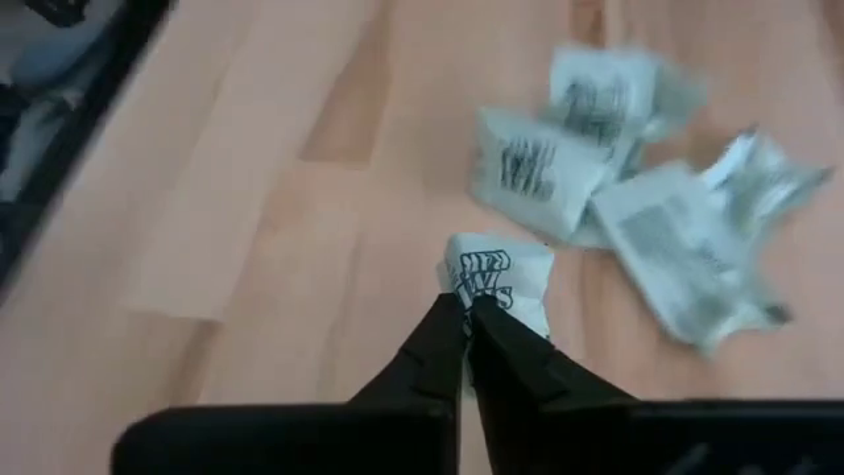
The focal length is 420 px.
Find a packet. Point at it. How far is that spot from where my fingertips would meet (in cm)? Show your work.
Where the fingertips would meet: pixel (471, 311), depth ≈ 10.9 cm
Packet: pixel (678, 244), depth ≈ 13.7 cm
Ahead = object depth - fingertip depth = 13.7 - 10.9 = 2.8 cm
Right of the fingertips ≈ 7.0 cm
Down from the fingertips ≈ -1.7 cm
Total distance = √(ahead² + right² + down²) = √(2.8² + 7.0² + (-1.7)²) = 7.7 cm
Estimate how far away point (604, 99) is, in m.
0.13
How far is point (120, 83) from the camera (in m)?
0.21
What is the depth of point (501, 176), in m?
0.15
